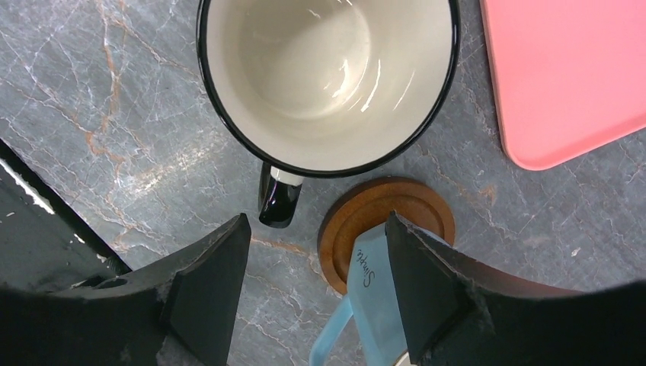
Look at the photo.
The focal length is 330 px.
<question>Distance the end effector must still advance to draw level with the cream-white black-rimmed mug at pixel (328, 72) (inches)?</question>
<answer>4.0</answer>
<question>Distance the end effector must still advance to draw level with the pink tray at pixel (566, 45) (inches)?</question>
<answer>5.4</answer>
<question>Distance the end effector must still advance to draw level with the round brown wooden coaster at pixel (388, 194) (inches)?</question>
<answer>2.5</answer>
<question>From the jaws, how far left or right is the round brown wooden coaster at pixel (388, 194) (inches)? Positive means right.</question>
<answer>+2.0</answer>
<question>is the pink tray at pixel (566, 45) left of the jaws
(Y/N)</question>
<answer>N</answer>
